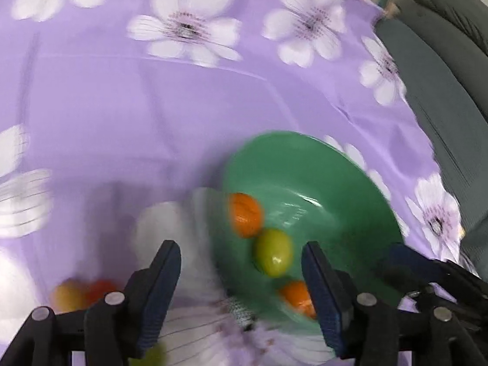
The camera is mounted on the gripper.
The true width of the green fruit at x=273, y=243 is 3.6 centimeters.
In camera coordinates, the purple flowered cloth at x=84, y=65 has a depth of 29.9 centimeters.
